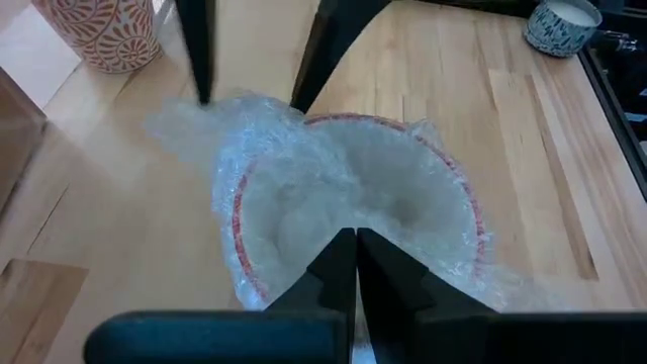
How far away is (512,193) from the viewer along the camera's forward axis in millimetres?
258

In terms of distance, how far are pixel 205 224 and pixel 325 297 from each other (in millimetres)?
176

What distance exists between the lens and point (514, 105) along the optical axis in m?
0.31

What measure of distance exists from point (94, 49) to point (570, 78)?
0.46m

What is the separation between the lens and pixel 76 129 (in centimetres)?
24.6

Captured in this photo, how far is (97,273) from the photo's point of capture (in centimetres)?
19.5

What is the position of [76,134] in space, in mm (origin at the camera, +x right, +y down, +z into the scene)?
(-188, -39, 244)

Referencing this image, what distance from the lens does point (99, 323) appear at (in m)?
0.18

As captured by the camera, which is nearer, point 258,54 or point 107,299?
point 107,299

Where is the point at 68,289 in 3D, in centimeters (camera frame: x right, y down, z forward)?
(-15.1, 6.0, 18.9)

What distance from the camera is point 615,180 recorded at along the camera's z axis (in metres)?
0.28

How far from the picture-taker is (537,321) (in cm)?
3.5

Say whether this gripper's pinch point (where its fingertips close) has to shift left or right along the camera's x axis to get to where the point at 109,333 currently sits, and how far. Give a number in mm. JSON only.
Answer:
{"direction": "left", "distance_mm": 33}

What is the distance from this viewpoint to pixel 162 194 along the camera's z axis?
0.742 feet

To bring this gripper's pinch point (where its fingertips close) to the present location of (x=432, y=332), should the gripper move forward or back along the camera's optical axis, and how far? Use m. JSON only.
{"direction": "back", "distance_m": 0.060}

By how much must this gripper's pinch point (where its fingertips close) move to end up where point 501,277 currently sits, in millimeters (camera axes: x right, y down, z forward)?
(109, 43, 111)

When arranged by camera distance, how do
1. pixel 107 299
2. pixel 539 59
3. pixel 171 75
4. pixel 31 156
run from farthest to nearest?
pixel 539 59 → pixel 171 75 → pixel 31 156 → pixel 107 299

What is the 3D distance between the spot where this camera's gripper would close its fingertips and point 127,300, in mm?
157

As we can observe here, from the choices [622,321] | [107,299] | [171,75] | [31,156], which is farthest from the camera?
[171,75]

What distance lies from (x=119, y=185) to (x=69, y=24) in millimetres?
128

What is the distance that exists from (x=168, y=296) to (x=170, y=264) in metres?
0.02

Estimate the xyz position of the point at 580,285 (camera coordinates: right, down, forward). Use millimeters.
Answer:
(176, 69, 223)

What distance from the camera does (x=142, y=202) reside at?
221 millimetres

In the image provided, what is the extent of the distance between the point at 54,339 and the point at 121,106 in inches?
6.76

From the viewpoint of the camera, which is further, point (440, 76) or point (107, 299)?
point (440, 76)

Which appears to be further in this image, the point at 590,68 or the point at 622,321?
the point at 590,68
